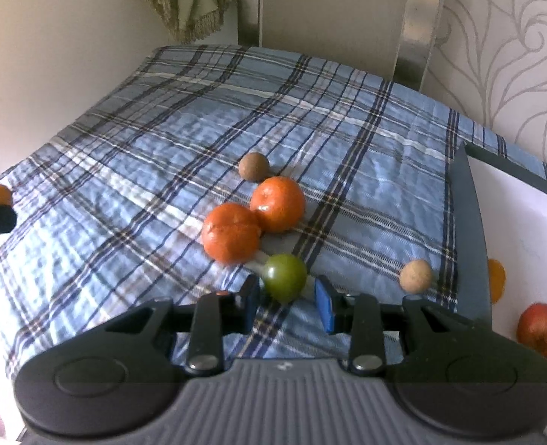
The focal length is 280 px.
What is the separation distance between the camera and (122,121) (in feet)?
1.027

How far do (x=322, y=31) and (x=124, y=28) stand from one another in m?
0.391

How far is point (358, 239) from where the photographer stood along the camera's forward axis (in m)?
0.199

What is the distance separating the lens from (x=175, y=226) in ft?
0.672

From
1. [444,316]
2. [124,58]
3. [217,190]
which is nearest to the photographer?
[444,316]

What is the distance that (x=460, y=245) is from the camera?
7.24 inches

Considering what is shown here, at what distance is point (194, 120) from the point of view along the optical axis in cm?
30.6

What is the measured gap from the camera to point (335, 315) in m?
0.092

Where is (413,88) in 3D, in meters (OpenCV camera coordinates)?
(0.244, -0.234, 0.408)

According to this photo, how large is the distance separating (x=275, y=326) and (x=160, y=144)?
0.724 ft

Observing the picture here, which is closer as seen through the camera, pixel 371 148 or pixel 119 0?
pixel 371 148

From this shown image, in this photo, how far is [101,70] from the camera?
1.365 ft

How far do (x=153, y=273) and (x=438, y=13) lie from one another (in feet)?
1.681

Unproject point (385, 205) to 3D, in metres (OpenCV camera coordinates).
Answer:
(0.094, -0.014, 0.222)

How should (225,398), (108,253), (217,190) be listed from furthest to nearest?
(217,190) > (108,253) > (225,398)

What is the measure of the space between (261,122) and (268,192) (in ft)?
0.484

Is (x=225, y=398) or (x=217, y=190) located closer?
(x=225, y=398)

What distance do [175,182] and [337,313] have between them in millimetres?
192

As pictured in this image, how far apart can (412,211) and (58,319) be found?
283 mm

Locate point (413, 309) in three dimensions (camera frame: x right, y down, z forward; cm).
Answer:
(4.3, 2.8, 7.7)

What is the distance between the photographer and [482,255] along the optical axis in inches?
5.43

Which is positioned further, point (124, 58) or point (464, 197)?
point (124, 58)

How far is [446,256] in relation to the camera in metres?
0.188
